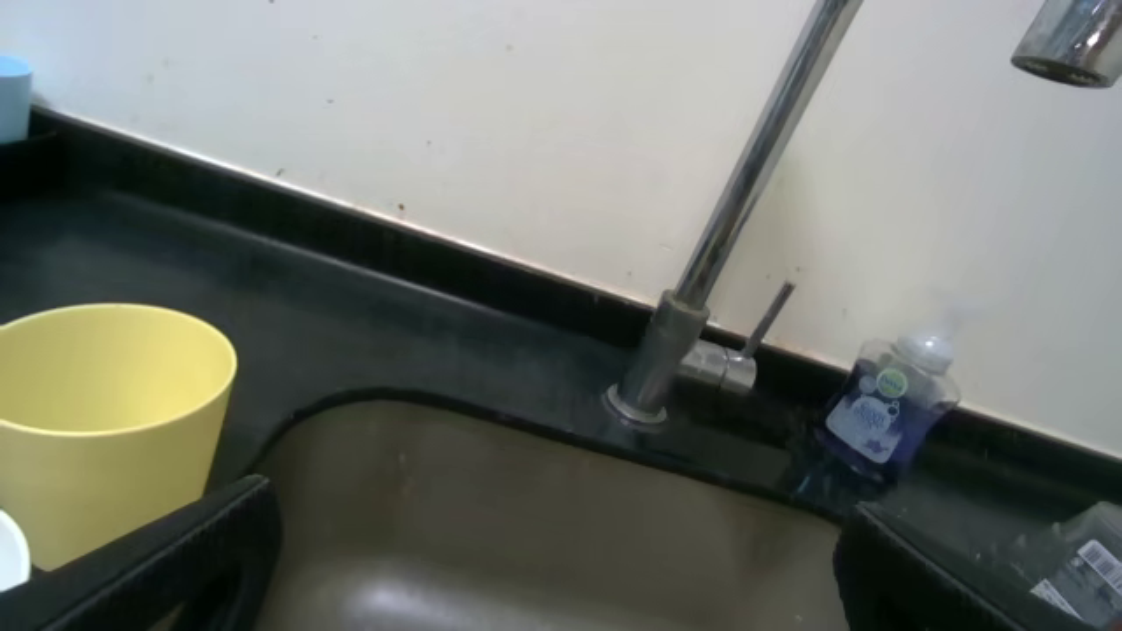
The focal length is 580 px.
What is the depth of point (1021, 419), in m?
0.556
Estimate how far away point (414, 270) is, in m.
0.472
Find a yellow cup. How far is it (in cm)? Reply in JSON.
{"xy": [118, 370], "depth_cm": 24.3}
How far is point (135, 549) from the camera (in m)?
0.067
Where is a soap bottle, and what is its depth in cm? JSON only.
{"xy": [898, 395], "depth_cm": 43.7}
